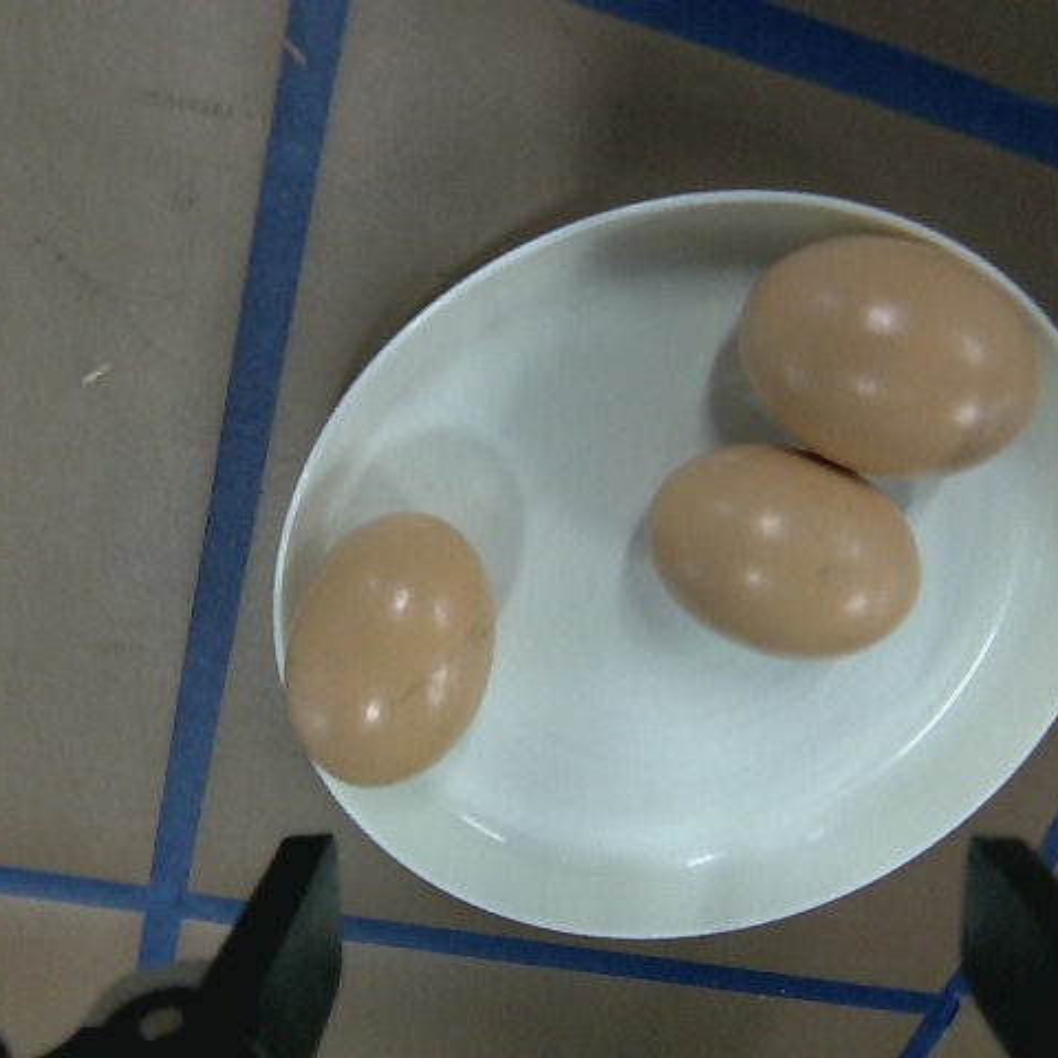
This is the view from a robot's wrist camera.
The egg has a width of 1.5 in.
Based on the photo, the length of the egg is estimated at 2.1 in.
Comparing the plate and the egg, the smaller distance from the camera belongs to the egg.
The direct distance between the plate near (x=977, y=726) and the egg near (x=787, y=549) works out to 4.0 in.
